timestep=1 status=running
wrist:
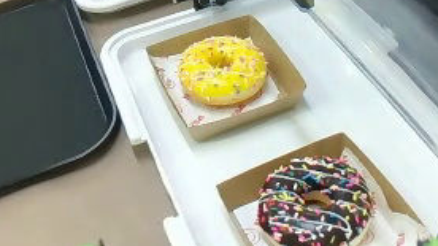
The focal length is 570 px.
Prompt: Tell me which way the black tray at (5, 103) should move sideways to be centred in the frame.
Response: right

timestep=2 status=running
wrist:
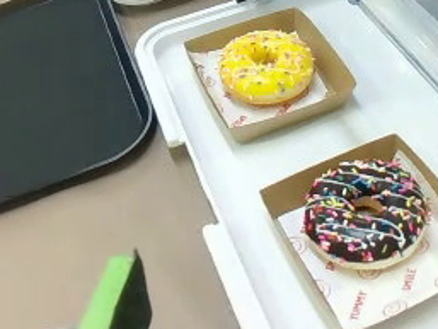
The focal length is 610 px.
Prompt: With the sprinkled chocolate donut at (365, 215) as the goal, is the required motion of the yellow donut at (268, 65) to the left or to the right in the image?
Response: right

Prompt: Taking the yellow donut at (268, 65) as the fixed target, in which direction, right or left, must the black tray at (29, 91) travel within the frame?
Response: right

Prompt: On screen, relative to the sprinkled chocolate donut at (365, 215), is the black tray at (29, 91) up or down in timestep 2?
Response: up

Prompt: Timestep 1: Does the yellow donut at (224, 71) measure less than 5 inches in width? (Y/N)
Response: Y

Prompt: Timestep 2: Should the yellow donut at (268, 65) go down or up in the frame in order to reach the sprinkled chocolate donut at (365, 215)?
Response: down

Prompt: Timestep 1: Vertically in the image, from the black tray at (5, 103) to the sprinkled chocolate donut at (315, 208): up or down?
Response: down

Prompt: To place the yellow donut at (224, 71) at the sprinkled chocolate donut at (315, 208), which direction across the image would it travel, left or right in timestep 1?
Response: right

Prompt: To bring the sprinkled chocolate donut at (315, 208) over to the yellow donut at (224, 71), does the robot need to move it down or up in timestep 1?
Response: up

